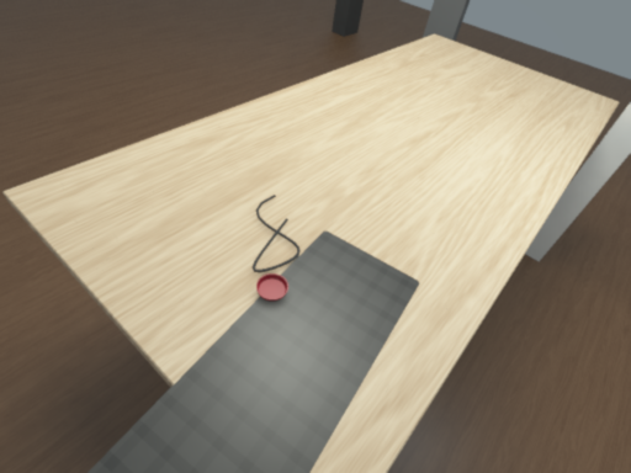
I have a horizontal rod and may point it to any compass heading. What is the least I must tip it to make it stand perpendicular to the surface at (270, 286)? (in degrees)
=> 89 deg
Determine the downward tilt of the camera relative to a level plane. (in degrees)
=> 45 deg
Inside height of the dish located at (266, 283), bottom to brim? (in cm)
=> 1.0cm
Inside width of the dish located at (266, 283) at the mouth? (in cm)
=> 4.9cm
